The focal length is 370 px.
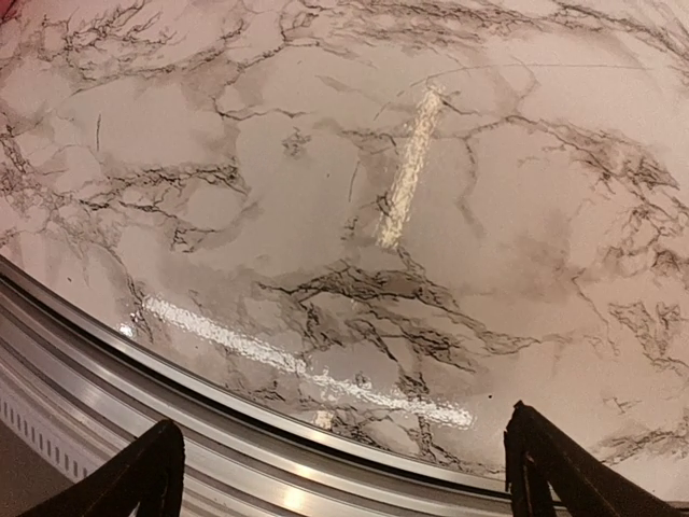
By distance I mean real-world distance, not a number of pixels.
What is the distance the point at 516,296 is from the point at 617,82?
16.2 cm

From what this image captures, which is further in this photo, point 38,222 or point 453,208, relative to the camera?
point 38,222

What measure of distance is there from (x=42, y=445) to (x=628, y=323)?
0.45 m

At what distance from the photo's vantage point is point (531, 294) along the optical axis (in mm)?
184

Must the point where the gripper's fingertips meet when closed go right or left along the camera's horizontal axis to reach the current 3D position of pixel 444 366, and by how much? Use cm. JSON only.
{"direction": "right", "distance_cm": 5.7}

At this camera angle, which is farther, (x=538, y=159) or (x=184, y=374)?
(x=184, y=374)

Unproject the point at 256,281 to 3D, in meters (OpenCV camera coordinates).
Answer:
(-0.044, 0.014, 0.201)

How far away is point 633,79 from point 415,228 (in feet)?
0.63

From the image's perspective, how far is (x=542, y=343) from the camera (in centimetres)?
18.2

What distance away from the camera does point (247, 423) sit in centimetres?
20.1

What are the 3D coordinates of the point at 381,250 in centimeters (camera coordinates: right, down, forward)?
(2.4, -0.3, 19.4)

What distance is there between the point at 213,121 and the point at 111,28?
5.80 inches

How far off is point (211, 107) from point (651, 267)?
292mm

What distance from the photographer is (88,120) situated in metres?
0.22

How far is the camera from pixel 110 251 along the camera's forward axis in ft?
0.70

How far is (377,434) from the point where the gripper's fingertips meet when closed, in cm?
11.1

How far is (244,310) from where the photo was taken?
0.20 m

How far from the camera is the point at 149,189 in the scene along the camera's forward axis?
0.21m

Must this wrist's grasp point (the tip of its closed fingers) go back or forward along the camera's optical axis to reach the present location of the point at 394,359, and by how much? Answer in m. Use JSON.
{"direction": "forward", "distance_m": 0.098}

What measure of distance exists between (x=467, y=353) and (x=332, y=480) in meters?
0.11

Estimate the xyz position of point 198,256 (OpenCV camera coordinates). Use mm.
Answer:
(-80, 1, 206)

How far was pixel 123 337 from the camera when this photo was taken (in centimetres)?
21.2

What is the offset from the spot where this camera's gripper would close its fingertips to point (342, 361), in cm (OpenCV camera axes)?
(0.2, 0.5, 10.1)

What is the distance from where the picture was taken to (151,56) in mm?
215

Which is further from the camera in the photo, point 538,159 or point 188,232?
point 188,232
